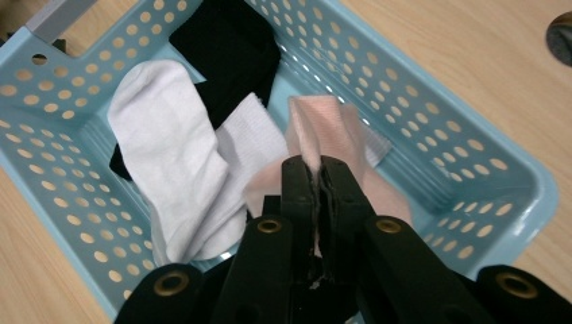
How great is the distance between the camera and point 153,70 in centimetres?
25.3

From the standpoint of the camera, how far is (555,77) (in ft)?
0.739

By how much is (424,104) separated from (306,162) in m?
0.095

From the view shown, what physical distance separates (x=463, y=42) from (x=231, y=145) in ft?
0.677

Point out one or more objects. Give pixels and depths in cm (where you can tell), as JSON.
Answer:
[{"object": "white sock", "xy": [167, 155], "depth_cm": 23.2}, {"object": "basket wall", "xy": [432, 127], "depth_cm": 17.8}, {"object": "black sock", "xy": [230, 46], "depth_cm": 25.3}, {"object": "pink sock", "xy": [324, 127]}]

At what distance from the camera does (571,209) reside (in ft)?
0.687

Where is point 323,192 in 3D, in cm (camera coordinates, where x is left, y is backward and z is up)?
(-1.2, -9.1, -1.0)

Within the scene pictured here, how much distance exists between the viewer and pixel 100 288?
157 millimetres

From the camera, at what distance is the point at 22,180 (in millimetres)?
173

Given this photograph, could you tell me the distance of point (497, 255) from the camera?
0.444ft

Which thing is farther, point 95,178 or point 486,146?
point 95,178

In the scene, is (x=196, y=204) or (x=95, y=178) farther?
(x=95, y=178)

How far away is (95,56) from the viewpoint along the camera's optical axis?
0.749 feet

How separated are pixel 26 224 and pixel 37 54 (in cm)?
15.3

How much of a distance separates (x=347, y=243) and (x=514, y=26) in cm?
26.5

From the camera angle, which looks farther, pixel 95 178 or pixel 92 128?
pixel 92 128

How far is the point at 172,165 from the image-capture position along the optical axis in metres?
0.228

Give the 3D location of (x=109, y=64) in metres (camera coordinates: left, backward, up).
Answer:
(0.146, -0.242, 0.081)
